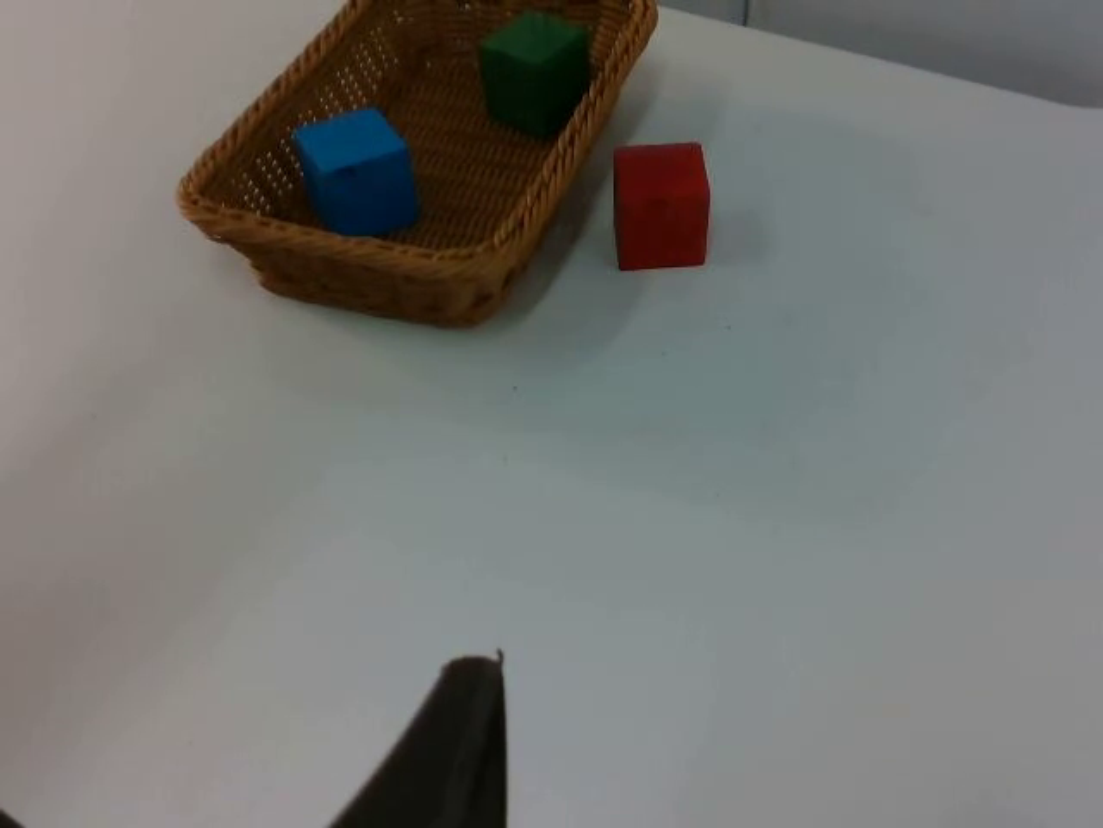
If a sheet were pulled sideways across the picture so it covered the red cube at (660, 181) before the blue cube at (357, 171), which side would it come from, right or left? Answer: right
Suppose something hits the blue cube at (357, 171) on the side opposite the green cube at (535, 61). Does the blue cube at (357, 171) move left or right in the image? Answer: right
